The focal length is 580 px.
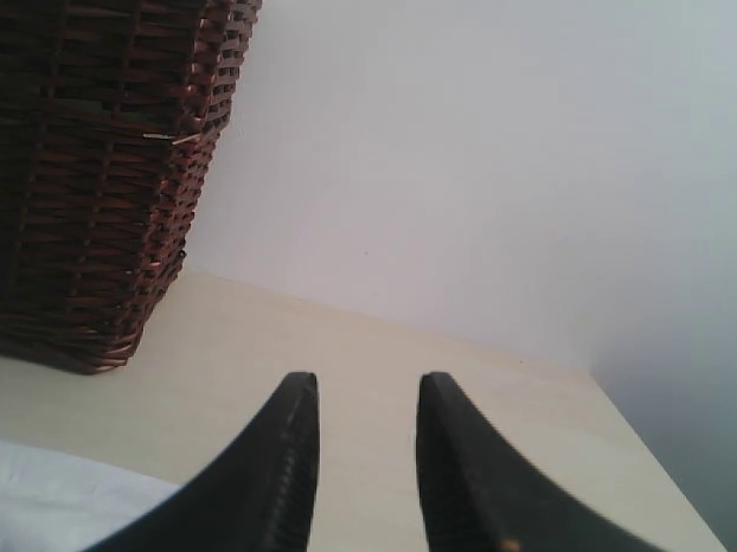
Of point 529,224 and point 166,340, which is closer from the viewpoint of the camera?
point 166,340

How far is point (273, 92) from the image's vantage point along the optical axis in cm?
60.6

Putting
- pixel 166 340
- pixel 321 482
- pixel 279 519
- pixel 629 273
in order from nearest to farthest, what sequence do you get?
pixel 279 519 < pixel 321 482 < pixel 166 340 < pixel 629 273

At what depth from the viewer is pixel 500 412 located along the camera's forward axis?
61.0 cm

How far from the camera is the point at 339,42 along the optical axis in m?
0.589

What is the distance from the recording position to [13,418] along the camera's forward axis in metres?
0.399

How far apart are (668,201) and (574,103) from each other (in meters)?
0.168

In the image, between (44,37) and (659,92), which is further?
(659,92)

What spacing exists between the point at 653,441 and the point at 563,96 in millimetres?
497

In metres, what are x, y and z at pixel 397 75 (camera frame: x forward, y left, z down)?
(0.604, -0.030, -0.210)

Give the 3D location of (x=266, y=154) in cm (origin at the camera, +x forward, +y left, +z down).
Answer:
(63.2, 11.2, -13.3)

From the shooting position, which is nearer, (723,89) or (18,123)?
(18,123)

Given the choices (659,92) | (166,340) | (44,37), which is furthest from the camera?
(659,92)

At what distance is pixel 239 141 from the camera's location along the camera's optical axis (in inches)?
24.60

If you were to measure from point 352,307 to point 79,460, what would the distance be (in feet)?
1.258

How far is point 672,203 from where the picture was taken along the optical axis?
0.678m

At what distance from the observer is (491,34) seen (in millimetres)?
593

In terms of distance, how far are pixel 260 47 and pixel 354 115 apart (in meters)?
0.117

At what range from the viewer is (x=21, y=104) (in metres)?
0.379

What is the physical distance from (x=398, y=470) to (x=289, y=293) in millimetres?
289

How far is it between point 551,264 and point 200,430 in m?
0.450

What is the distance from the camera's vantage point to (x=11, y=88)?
374 millimetres

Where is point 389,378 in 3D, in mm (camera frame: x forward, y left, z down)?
(600, -21, 104)
